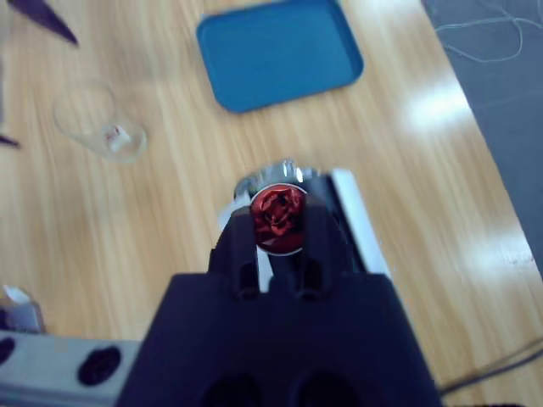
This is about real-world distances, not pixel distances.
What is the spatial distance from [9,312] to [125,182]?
0.735 ft

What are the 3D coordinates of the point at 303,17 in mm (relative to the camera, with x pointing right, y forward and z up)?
(41, 417, 331)

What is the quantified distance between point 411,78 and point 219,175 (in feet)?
1.16

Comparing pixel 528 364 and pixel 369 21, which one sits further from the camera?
pixel 369 21

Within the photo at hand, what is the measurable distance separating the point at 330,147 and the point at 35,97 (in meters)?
0.45

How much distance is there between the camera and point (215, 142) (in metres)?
0.38

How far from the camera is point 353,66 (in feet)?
1.33

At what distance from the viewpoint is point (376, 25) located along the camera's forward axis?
42.4 cm

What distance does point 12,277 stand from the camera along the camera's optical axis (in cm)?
32.7

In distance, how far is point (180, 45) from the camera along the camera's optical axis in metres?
0.39

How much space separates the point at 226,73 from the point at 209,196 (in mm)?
196

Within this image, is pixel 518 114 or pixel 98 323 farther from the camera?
pixel 518 114

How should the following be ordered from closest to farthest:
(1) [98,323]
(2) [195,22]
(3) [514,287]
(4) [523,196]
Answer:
(1) [98,323]
(3) [514,287]
(2) [195,22]
(4) [523,196]

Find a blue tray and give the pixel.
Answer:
[280,51]

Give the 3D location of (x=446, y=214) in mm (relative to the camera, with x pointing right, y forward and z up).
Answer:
(254, 380, 1)

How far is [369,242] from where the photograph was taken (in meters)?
0.15

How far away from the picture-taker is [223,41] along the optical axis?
400mm

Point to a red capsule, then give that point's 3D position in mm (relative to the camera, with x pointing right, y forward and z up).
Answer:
(279, 213), at (0, 114, 1)

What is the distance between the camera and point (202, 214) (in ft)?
1.18
